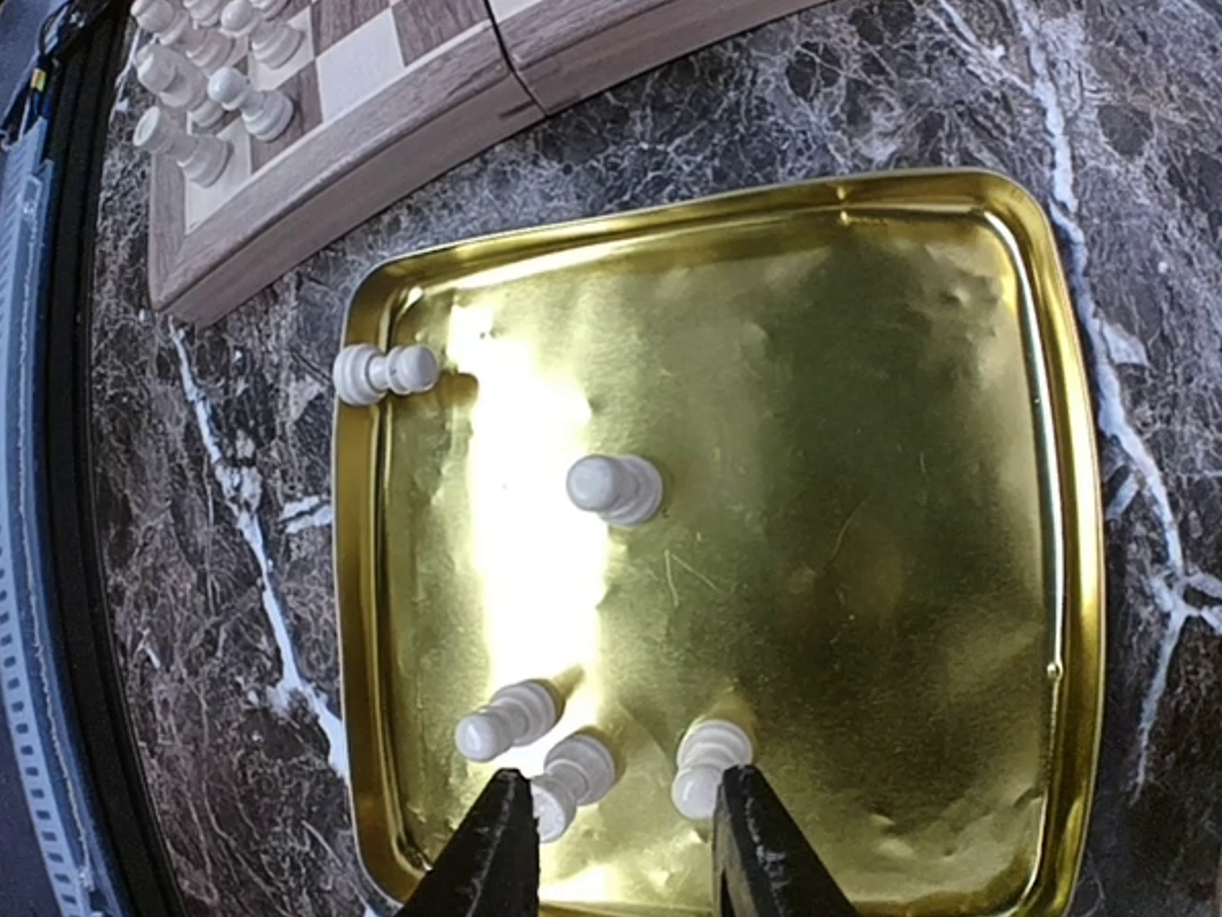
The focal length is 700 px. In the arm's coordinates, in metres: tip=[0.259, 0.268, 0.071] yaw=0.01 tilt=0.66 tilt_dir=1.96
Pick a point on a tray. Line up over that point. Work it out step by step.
Tray: at (1073, 565)
Spot straight below the gripper: (696, 717)
Gap right in the picture: about 0.083 m
Gap up in the picture: about 0.030 m
Picture right, in the arm's axes = (cos(yaw), sin(yaw)) = (cos(0.01), sin(0.01)) = (1.000, 0.010)
Picture up, in the arm's axes = (-sin(yaw), cos(yaw)) = (-0.010, 1.000)
Move = gap right * picture right + gap up * picture up = 0.083 * (1.000, 0.010) + 0.030 * (-0.010, 1.000) = (0.083, 0.031) m
New position = tip + move = (0.259, 0.268) + (0.083, 0.031) = (0.342, 0.299) m
Length of the move = sqrt(0.083^2 + 0.031^2) = 0.089 m
Lined up before moving (within 0.02 m)? 0.089 >= 0.02, so no
